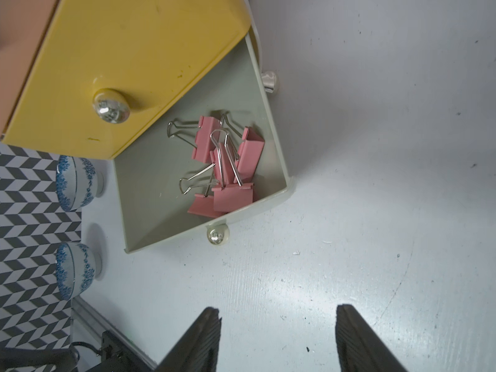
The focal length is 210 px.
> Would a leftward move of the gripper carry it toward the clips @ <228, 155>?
Yep
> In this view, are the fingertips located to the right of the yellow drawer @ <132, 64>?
Yep
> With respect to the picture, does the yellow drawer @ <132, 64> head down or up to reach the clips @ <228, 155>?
Down
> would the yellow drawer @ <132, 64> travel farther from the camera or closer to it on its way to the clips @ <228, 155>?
Farther
